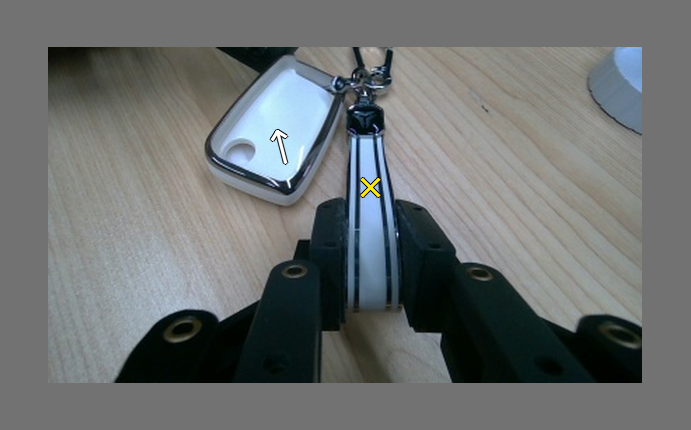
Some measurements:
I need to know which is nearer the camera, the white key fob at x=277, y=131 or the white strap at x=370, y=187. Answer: The white strap
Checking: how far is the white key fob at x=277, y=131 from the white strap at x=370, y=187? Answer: 4.8 centimetres
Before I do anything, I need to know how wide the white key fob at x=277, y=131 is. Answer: 4.0 centimetres
